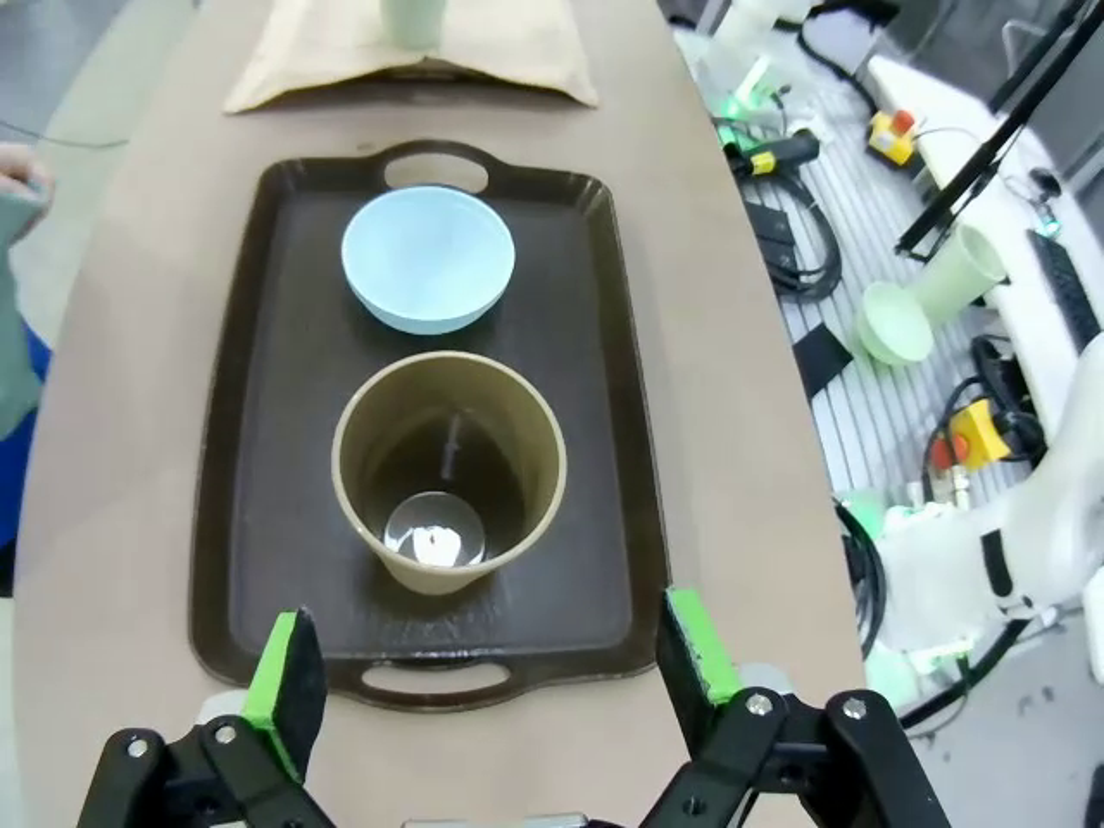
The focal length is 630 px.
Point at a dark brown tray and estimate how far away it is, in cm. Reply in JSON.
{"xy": [570, 613], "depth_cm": 37.5}
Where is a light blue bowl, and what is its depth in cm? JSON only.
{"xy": [426, 254], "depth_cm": 39.3}
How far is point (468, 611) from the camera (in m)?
0.363
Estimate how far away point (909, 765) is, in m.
0.074
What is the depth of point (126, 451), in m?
0.357
